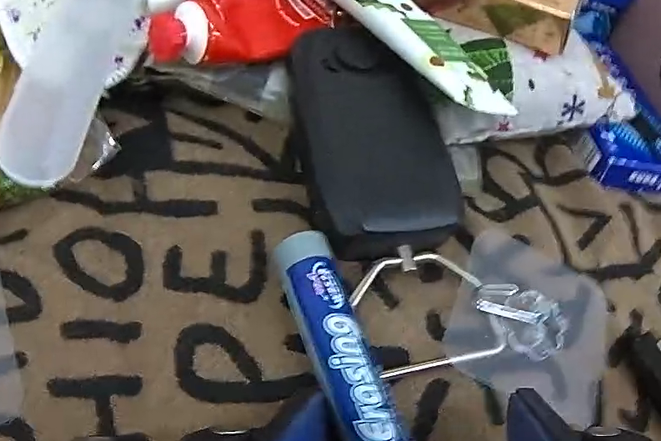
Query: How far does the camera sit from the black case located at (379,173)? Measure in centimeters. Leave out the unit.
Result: 19.6
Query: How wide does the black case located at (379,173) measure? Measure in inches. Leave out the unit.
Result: 1.9
